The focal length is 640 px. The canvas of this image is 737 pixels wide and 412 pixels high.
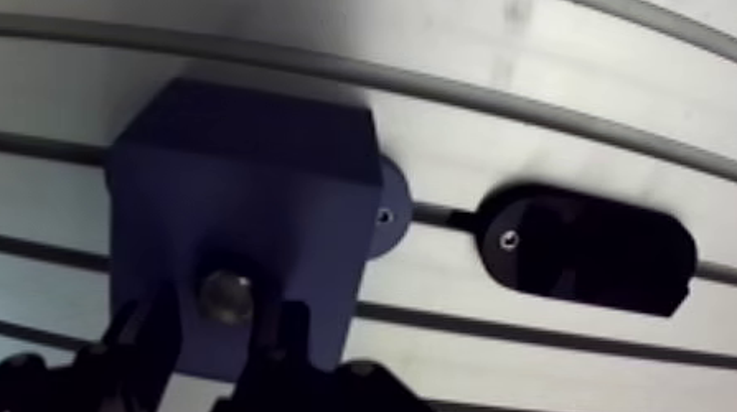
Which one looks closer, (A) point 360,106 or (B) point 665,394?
(A) point 360,106

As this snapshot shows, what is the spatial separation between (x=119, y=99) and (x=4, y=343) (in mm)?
148

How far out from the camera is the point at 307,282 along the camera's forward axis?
0.180 metres

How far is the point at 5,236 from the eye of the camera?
24.7cm

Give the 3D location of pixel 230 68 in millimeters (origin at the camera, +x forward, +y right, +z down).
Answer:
(222, -50, -50)

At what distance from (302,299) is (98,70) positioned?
120 mm

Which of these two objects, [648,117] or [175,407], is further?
[175,407]

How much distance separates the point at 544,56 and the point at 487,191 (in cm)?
5.8

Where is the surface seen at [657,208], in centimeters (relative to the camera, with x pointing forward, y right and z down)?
(25.3, 12.5, 0.0)

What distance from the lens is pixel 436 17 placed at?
21.6cm

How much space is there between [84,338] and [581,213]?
0.229 metres

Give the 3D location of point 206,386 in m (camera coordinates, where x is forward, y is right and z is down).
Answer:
(0.286, -0.077, 0.086)

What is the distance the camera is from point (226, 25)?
0.704 feet

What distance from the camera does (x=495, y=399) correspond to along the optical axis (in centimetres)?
29.5

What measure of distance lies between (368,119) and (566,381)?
0.169m

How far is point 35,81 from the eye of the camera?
219 millimetres

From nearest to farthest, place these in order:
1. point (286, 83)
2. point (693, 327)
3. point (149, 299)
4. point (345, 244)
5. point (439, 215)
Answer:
point (149, 299) → point (345, 244) → point (286, 83) → point (439, 215) → point (693, 327)

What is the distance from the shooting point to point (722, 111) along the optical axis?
9.20 inches

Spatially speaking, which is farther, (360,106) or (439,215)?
(439,215)

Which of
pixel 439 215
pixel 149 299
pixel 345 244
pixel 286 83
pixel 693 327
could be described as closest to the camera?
pixel 149 299

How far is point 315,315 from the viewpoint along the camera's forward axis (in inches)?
7.25

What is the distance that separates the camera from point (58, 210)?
0.798 feet

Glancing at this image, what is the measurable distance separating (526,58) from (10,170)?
211 millimetres
